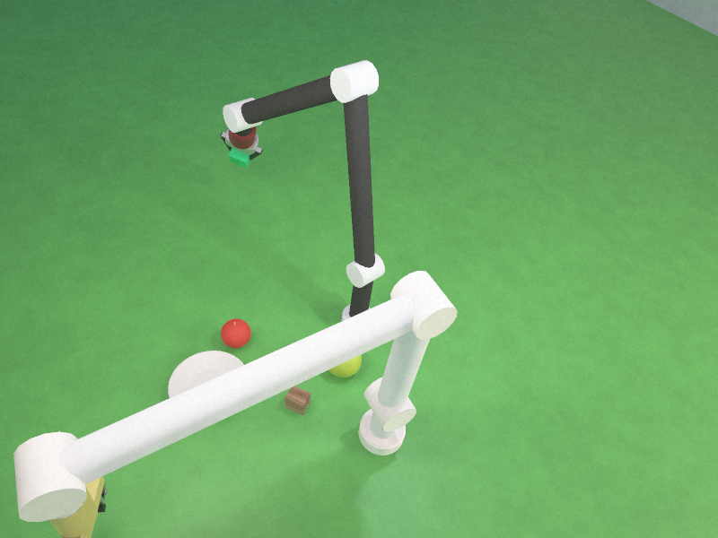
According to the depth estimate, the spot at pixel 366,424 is 1075 mm from the camera.
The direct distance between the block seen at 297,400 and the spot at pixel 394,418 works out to 228 mm.
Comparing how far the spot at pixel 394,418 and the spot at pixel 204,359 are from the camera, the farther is the spot at pixel 204,359.
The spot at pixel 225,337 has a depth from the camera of 1174 mm.
